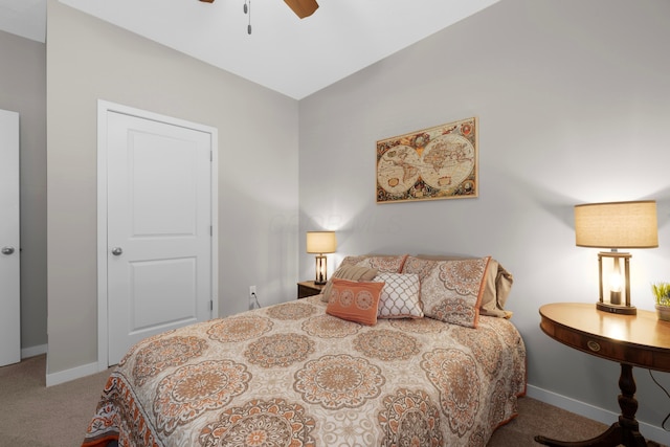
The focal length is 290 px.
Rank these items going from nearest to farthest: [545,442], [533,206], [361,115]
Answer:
[545,442]
[533,206]
[361,115]

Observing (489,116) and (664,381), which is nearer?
(664,381)

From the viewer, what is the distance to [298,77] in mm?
3199

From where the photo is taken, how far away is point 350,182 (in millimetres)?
3109

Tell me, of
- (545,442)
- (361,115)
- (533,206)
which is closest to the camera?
(545,442)

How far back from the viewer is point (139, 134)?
99.6 inches

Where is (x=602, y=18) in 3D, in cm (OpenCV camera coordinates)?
(158, -121, 170)

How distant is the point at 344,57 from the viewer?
279 cm

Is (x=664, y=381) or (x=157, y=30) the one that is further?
(x=157, y=30)

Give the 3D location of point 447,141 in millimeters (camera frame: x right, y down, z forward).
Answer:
(908, -659, 2328)

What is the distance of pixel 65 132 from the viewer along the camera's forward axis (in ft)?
7.13

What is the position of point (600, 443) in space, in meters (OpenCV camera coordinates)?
(1.30, 1.08, 1.41)

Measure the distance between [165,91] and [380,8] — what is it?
2.01 metres

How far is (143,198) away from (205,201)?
541 mm

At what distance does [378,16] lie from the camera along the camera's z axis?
2246 mm

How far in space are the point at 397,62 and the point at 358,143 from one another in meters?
0.82

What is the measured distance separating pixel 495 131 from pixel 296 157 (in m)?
2.34

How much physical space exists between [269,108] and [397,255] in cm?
233

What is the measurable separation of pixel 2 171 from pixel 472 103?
3.80 m

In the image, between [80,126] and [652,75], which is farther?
[80,126]

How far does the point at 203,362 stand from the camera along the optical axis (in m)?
1.23

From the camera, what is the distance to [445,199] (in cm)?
235

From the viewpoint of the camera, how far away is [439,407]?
1.08 m
